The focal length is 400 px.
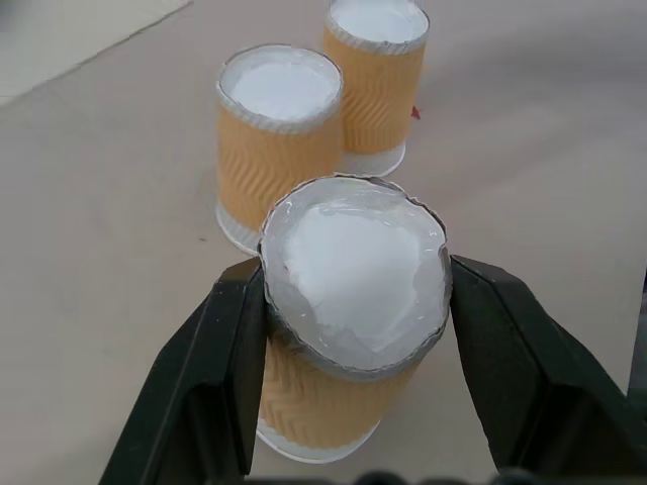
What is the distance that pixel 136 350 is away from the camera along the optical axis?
182 millimetres

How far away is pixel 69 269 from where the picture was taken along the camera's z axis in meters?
0.20

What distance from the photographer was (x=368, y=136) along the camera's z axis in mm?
222

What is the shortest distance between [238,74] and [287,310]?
0.12 metres

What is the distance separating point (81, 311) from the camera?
190mm

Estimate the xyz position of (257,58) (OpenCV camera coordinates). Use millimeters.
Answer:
(-28, -77, 168)

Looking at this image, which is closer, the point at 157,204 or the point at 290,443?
the point at 290,443

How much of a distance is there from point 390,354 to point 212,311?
38 mm

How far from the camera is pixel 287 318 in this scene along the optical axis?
8.5 centimetres

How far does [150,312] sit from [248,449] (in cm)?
14.3

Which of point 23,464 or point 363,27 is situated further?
point 363,27

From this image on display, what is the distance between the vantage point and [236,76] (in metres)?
0.16

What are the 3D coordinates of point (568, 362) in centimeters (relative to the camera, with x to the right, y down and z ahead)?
(3.9, 1.9, 6.3)

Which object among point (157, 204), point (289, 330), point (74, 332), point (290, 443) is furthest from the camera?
point (157, 204)

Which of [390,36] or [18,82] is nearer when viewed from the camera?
[390,36]

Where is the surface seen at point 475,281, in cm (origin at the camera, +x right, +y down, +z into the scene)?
(3.2, 0.9, 8.5)

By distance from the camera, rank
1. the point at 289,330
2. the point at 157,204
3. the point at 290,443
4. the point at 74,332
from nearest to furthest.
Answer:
the point at 289,330 → the point at 290,443 → the point at 74,332 → the point at 157,204

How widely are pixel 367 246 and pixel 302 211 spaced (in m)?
0.02

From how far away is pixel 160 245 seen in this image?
21.5 centimetres

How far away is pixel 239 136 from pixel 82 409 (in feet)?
0.43

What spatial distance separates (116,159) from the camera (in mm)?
243

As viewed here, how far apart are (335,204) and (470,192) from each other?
0.582ft

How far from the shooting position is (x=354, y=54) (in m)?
0.19
